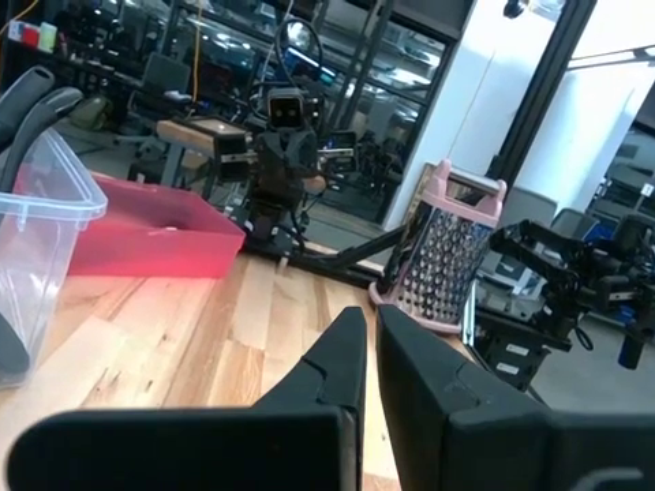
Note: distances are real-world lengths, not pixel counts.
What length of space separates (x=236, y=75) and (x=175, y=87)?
1.959 ft

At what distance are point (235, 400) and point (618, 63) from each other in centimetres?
431.5

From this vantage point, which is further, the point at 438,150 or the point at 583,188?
the point at 438,150

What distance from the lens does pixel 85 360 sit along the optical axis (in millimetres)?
371

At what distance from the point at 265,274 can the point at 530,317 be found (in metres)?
0.574

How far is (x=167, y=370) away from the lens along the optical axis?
15.61 inches

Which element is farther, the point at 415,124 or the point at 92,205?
the point at 415,124

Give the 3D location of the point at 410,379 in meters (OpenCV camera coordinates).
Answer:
(0.014, 0.023, 0.075)

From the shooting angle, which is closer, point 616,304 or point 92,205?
point 92,205

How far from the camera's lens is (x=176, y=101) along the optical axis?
4.146 m

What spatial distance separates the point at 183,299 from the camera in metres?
0.528

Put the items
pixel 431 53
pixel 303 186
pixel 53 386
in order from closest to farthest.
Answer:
pixel 53 386 < pixel 303 186 < pixel 431 53

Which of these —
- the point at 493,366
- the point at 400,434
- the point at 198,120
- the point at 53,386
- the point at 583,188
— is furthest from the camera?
the point at 583,188

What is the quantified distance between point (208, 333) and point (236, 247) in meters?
0.167

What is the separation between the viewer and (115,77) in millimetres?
4099

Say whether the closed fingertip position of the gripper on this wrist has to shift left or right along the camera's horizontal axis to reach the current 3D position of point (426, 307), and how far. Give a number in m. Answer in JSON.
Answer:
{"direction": "right", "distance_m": 0.143}

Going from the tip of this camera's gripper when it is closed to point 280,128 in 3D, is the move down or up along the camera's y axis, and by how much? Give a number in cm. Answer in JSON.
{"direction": "up", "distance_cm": 17.6}

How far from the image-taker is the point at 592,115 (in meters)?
3.958

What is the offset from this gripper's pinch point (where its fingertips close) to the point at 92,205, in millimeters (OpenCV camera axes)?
(-163, -46, 175)

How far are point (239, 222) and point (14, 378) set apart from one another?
0.489 metres

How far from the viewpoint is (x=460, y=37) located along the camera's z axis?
460.8 centimetres

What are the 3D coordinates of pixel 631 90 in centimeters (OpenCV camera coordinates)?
(271.3, -138.4, 387.4)

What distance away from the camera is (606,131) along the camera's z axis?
155.94 inches

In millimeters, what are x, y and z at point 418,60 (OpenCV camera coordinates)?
(980, -1994, 4749)

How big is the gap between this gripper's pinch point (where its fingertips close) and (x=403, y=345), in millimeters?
29

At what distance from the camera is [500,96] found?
4633 millimetres

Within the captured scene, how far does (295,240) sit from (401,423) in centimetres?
72.6
